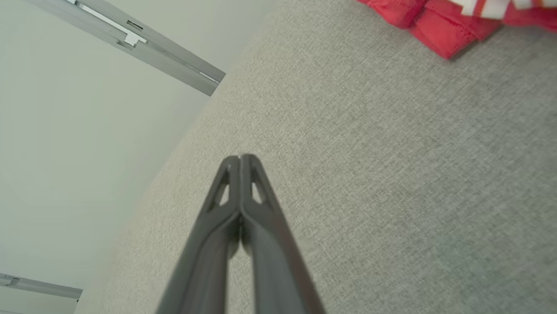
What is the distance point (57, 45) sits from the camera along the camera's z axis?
54.4cm

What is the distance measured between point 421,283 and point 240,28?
0.604m

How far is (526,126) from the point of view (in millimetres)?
139

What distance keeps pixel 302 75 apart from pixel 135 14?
1.541 feet

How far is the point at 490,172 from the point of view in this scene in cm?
14.2

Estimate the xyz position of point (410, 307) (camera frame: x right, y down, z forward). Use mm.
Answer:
(57, 65, 147)

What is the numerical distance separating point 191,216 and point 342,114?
0.187 meters

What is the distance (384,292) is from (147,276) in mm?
281

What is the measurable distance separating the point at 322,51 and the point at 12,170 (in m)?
0.812

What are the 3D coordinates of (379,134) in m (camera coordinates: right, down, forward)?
(0.056, -0.013, 0.186)

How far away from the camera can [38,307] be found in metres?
0.933

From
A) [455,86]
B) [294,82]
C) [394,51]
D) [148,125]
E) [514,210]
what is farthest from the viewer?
[148,125]

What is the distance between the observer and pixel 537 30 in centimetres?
14.6

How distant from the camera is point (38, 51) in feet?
1.767

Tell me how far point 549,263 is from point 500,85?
74 mm

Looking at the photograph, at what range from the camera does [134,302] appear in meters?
0.344

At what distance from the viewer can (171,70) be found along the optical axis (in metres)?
0.645

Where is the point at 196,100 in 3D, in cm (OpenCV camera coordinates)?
(-19.3, -13.2, 71.2)

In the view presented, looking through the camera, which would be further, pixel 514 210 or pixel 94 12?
pixel 94 12

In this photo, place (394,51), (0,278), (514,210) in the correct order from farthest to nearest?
(0,278), (394,51), (514,210)

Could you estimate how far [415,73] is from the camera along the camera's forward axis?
0.182 metres

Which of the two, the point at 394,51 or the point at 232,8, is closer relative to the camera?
the point at 394,51

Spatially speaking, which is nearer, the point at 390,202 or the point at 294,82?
the point at 390,202
